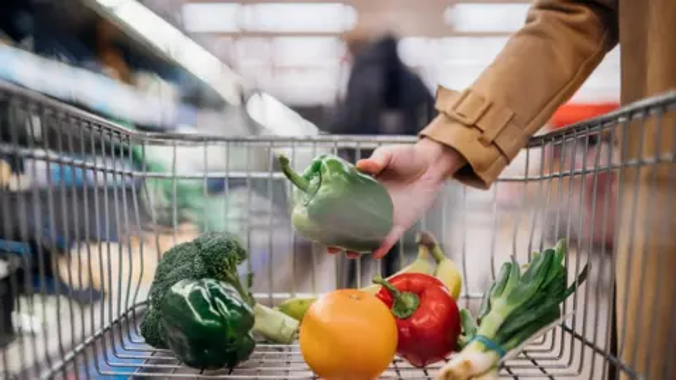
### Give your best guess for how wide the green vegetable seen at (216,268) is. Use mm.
122

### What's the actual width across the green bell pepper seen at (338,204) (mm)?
79

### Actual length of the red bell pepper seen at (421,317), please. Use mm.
90

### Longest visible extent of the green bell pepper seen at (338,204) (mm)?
124

